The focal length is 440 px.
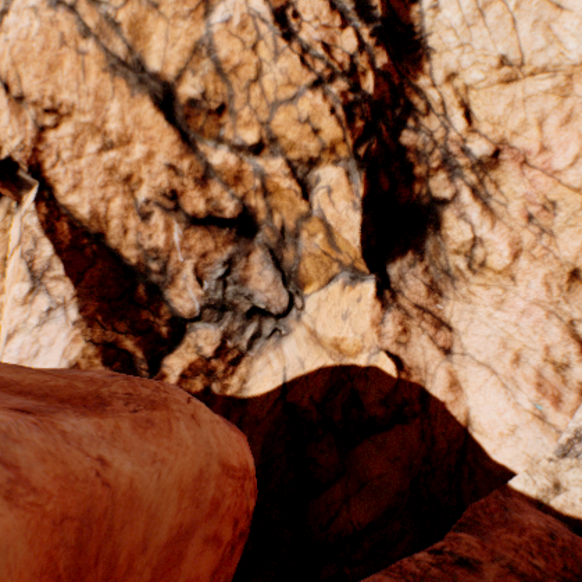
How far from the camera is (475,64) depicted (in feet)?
47.3

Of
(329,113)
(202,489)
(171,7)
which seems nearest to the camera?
(202,489)

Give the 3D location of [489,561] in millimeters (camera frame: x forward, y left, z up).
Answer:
(6244, -3028, -4131)

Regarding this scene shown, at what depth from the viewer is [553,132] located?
43.6 ft

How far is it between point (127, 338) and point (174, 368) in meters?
1.88

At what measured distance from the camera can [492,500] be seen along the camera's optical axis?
777 cm

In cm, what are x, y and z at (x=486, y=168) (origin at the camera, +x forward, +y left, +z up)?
(1347, -605, 371)

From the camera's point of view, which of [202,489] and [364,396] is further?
[364,396]

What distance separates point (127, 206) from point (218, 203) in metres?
3.41

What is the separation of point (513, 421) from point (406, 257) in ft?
20.0

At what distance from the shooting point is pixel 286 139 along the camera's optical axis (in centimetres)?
1382

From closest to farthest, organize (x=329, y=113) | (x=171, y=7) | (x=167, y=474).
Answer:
(x=167, y=474), (x=329, y=113), (x=171, y=7)

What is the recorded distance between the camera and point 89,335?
14584mm

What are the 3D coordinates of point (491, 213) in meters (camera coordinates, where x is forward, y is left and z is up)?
(13.46, -6.22, 2.36)

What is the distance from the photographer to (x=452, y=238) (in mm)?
14366

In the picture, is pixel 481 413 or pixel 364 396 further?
pixel 364 396

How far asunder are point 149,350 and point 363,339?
7335mm

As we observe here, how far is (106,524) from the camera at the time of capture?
12.4ft

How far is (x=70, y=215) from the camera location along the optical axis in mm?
16515

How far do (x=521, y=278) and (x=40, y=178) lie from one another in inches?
644

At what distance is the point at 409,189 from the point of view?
14051 millimetres

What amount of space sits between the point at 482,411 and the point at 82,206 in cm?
1474
